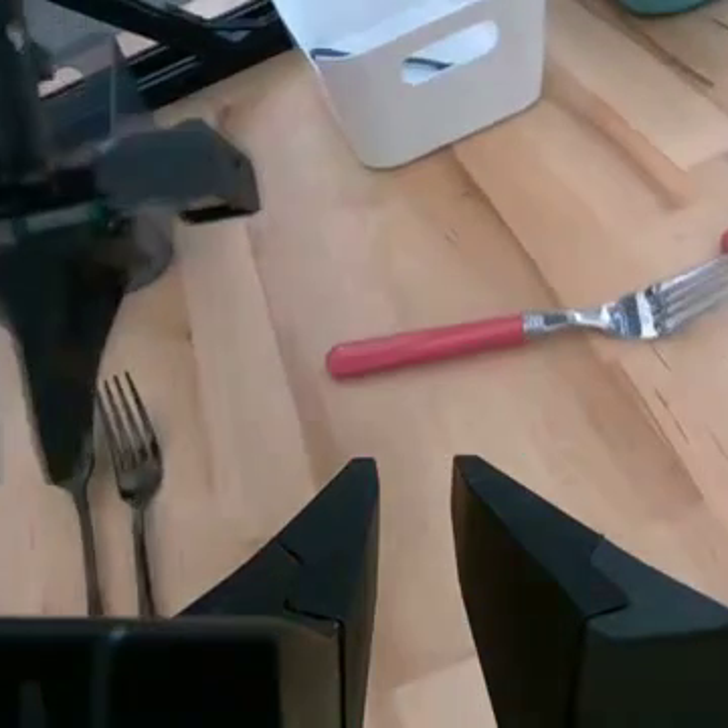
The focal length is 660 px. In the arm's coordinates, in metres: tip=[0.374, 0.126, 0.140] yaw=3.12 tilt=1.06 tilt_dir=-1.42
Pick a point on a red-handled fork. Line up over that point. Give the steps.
Red-handled fork: at (547, 324)
Spot straight below the gripper: (525, 689)
Gap right in the image ≈ 0.035 m
Gap up in the image ≈ 0.150 m
Image right, in the arm's axes = (cos(yaw), sin(yaw)) = (cos(3.12), sin(3.12)) = (-1.000, 0.022)
Image up, in the arm's axes = (-sin(yaw), cos(yaw)) = (-0.022, -1.000)
Move = gap right × image right + gap up × image up = 0.035 × (-1.000, 0.022) + 0.150 × (-0.022, -1.000) = (-0.038, -0.149) m
Goal = tip + move = (0.374, 0.126) + (-0.038, -0.149) = (0.336, -0.023) m
Length of the move = √((-0.038)² + (-0.149)²) = 0.154 m
Lined up to begin with (within 0.02 m)? 0.154 ≥ 0.02, so no
